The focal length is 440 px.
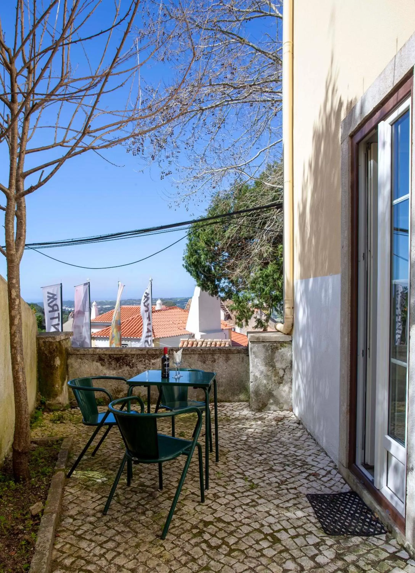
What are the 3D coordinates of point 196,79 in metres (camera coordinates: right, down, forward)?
(-0.12, -2.18, 4.65)

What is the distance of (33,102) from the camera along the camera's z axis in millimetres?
3426

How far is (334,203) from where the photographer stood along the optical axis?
389cm

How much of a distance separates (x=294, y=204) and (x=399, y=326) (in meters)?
3.48

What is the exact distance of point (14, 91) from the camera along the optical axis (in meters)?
3.06

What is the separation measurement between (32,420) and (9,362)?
152 cm

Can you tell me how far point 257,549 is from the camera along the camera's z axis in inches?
99.5

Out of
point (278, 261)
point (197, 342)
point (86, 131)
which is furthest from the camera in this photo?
point (197, 342)

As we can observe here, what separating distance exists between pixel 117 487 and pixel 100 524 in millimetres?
555

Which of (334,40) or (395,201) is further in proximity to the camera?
(334,40)

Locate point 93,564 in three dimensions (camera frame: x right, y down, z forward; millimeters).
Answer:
(-620, 1508, 2387)

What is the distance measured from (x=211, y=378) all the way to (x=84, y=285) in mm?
14002

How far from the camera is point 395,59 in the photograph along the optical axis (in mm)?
2488

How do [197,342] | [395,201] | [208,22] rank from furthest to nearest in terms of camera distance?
[197,342] > [208,22] > [395,201]

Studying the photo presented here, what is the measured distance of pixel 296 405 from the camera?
5.54 m

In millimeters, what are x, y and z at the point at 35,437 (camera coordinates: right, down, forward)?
(-1739, 1528, 4453)

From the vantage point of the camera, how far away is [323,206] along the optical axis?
4309 mm

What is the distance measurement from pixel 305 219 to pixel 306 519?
3.37 meters

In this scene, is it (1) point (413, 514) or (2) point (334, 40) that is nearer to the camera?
(1) point (413, 514)

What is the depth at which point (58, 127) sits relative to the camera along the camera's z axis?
3.60 m

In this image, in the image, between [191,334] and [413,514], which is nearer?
[413,514]

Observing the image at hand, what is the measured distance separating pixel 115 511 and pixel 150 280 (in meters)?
16.4

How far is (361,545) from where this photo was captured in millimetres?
2535
